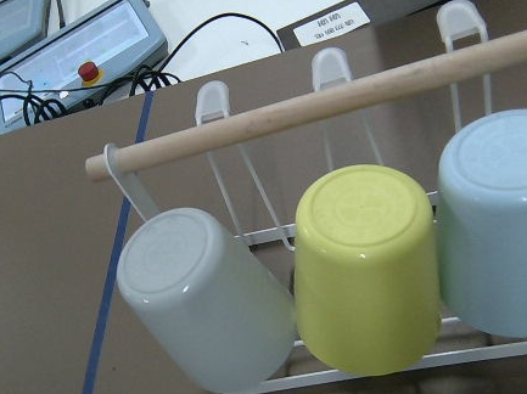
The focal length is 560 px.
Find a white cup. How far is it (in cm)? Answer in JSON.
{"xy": [218, 310], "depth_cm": 25.6}
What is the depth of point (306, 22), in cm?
67.0
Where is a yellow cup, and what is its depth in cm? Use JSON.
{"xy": [366, 273], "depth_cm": 23.5}
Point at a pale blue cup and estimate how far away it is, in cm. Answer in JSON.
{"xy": [519, 212], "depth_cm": 22.0}
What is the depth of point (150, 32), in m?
0.854
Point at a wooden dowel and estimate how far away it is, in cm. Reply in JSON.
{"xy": [415, 78], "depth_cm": 25.0}
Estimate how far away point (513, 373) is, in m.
0.333
